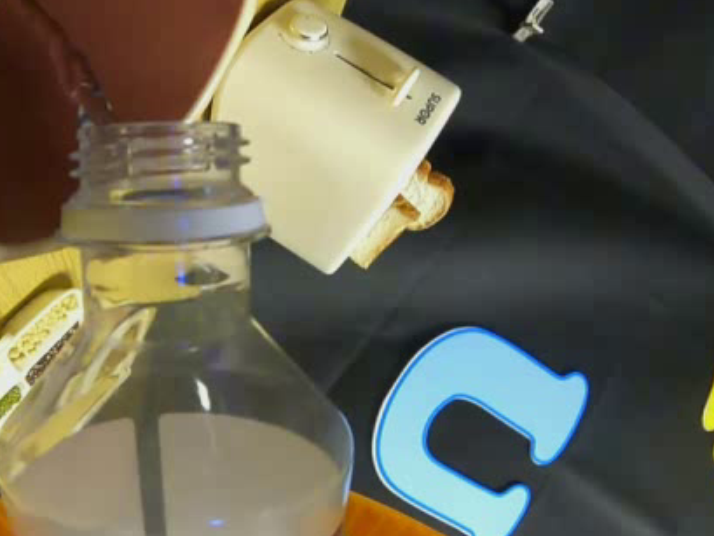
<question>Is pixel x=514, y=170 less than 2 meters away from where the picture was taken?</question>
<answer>yes</answer>
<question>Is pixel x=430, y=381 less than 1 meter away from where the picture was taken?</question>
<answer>yes</answer>
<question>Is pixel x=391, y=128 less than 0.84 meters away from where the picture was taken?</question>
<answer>yes</answer>
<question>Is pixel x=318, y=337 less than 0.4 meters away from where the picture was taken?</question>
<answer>no</answer>
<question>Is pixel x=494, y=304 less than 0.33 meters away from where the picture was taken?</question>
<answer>no</answer>
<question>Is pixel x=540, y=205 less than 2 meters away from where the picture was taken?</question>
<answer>yes</answer>
